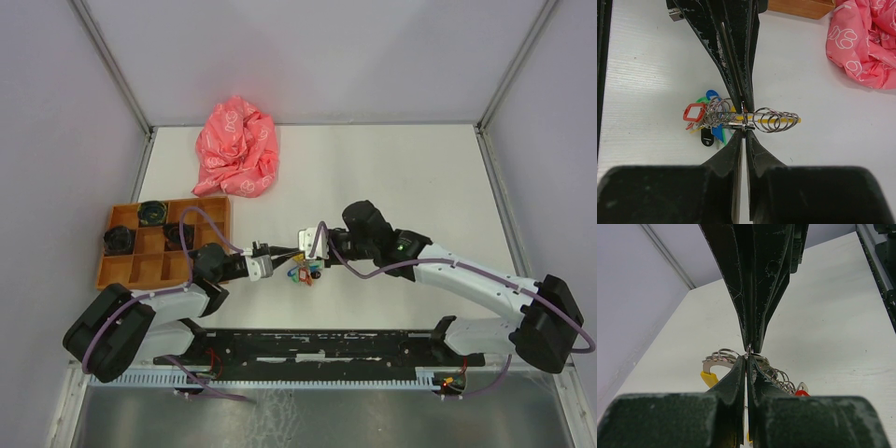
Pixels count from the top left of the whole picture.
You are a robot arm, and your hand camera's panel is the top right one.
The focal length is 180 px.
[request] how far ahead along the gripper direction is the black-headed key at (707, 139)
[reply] About 6.3 centimeters.
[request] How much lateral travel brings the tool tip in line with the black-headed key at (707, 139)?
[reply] Left 5.8 centimeters.
